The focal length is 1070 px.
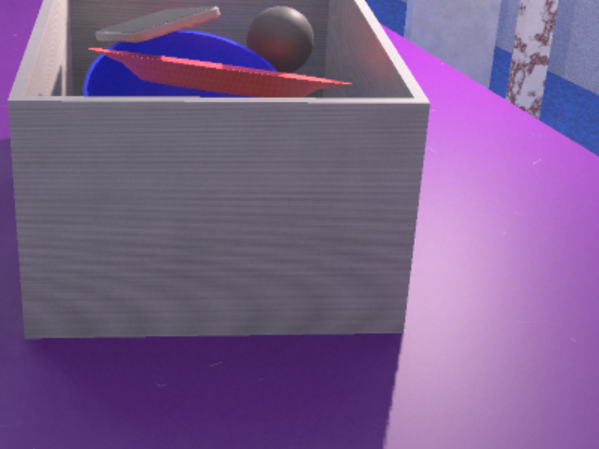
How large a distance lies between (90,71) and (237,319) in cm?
24.2

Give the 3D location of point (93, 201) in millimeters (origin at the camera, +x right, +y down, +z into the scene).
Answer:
(-131, -14, 676)

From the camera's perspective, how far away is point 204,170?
2.215 ft

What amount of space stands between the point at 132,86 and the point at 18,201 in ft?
0.78

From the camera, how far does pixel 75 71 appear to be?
1.02 metres

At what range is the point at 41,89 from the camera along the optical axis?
0.75m

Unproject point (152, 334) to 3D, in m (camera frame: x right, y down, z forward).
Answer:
(-0.100, 0.075, 0.726)

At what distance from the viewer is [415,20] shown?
2.91 metres

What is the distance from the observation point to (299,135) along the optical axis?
0.67m

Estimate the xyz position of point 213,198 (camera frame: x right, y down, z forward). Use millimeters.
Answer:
(-55, -16, 685)

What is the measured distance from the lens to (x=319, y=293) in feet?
2.38

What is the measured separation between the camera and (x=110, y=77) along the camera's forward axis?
861 mm

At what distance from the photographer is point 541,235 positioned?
0.90 metres

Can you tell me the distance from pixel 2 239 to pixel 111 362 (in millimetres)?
197

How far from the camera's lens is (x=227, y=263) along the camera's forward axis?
0.71m
